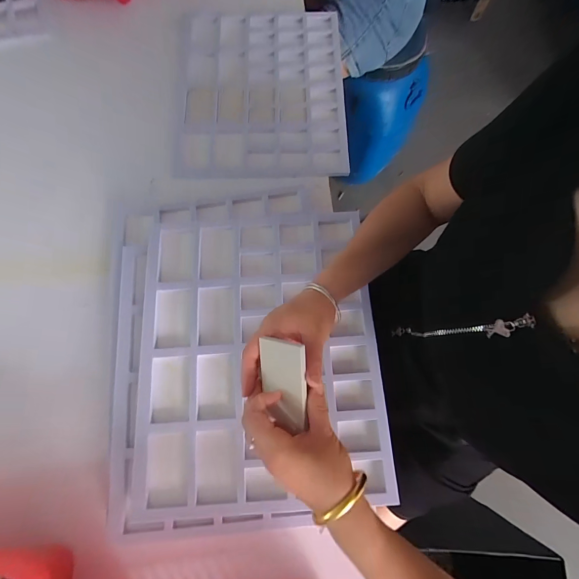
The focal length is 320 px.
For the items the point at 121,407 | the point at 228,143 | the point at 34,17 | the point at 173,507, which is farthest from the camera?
the point at 34,17

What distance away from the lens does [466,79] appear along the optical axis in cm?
154.9

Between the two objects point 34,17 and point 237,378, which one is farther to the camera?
point 34,17

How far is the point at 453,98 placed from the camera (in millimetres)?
1616

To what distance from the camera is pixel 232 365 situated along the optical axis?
47.4cm

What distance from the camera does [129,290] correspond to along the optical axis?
511 millimetres

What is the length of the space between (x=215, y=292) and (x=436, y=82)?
1.714 metres

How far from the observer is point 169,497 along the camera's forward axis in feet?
1.404

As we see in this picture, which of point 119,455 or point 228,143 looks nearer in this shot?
point 119,455

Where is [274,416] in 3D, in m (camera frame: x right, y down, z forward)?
(-0.016, 0.139, 0.352)

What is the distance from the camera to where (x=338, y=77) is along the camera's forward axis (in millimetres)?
671

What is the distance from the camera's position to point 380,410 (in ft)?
1.482

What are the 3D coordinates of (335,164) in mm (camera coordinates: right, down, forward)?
(90, -244, 628)

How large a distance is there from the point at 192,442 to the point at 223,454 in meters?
0.046

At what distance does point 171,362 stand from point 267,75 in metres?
0.607

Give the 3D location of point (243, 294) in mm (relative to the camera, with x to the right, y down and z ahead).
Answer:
(-71, 7, 501)

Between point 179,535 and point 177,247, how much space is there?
0.404 metres

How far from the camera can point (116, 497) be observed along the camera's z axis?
0.434 meters

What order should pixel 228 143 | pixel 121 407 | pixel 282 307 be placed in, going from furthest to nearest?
pixel 228 143 > pixel 121 407 > pixel 282 307

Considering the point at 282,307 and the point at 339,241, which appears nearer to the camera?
the point at 282,307

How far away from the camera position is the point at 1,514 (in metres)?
0.487

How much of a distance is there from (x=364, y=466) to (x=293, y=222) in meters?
0.379

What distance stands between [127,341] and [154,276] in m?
0.107
